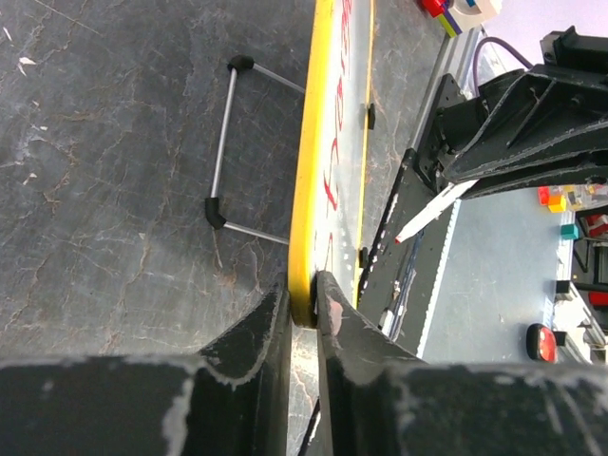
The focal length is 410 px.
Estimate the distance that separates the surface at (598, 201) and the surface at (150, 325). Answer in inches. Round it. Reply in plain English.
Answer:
Taking depth into account, the surface at (598, 201) and the surface at (150, 325) are 37 in apart.
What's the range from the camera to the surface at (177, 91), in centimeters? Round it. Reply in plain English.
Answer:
In this image, the depth of the surface at (177, 91) is roughly 32 cm.
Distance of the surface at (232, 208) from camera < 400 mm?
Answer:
Yes
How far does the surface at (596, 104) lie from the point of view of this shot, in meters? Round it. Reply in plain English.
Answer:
From the lens, the surface at (596, 104) is about 0.22 m away.
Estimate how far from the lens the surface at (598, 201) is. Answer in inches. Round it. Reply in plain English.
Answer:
The surface at (598, 201) has a depth from the camera of 34 in.
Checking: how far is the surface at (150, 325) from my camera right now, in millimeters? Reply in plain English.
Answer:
Measured from the camera, the surface at (150, 325) is 284 mm away.
